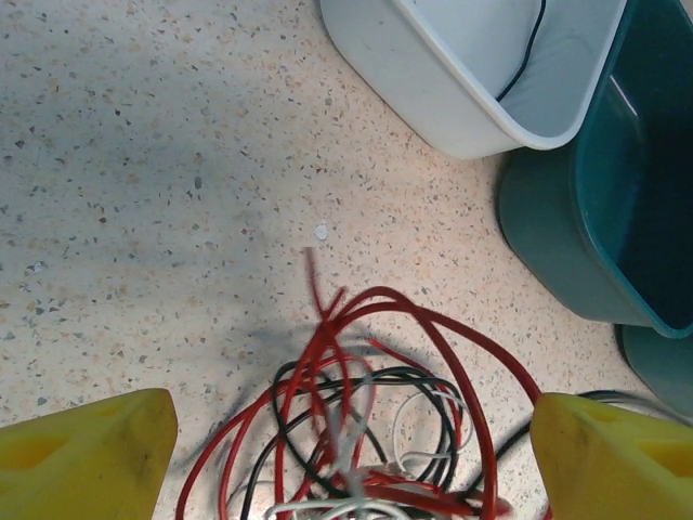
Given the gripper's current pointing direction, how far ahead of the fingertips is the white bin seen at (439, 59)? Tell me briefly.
The white bin seen at (439, 59): 141 mm.
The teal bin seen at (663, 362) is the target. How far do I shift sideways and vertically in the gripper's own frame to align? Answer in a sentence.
The alignment correction needed for the teal bin seen at (663, 362) in gripper coordinates is 231 mm to the right and 137 mm down.
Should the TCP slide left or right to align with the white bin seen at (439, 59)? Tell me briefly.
Right, judging by the image.
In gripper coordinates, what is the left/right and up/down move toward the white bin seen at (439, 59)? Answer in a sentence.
The gripper should go 38 mm to the right and 67 mm up.
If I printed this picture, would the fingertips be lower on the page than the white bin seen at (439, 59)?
Yes.
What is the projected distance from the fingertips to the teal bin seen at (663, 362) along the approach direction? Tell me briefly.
Close to 179 mm.
